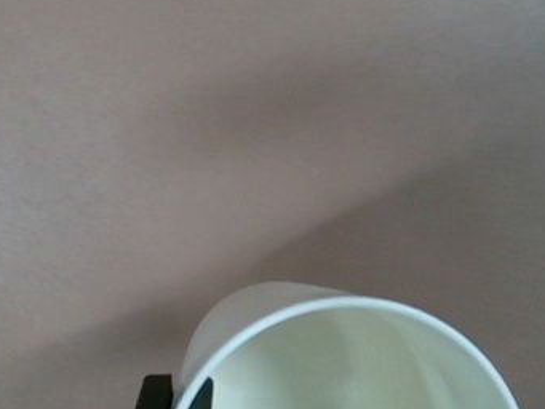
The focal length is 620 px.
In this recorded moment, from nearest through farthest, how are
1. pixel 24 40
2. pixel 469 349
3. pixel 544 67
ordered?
1. pixel 469 349
2. pixel 24 40
3. pixel 544 67

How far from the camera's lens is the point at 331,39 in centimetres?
25.3

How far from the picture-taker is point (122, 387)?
0.254 meters

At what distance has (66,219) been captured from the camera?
0.245 metres

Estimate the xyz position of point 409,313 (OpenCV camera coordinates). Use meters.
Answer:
(0.029, 0.023, 0.136)

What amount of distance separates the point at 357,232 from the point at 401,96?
58mm

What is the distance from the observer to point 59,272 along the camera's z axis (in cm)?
24.7

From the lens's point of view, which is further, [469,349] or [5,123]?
[5,123]

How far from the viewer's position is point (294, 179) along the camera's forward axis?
256mm

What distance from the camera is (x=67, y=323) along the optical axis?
24.9 centimetres

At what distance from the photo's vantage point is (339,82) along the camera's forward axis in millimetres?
255

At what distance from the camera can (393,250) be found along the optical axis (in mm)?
264

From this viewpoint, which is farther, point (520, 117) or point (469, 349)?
point (520, 117)

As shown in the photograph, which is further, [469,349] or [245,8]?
[245,8]

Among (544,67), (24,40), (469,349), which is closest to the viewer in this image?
(469,349)

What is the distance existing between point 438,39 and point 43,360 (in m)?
0.209

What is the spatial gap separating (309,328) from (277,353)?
0.014 m

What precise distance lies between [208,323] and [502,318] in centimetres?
14.3

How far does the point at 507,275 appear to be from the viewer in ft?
0.888

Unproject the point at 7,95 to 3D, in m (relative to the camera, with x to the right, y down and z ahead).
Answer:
(-0.106, -0.044, 0.238)

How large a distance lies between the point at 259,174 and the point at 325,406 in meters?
0.094

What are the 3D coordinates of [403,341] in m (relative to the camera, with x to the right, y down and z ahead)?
(0.037, 0.039, 0.181)

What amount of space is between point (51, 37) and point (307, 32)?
102mm
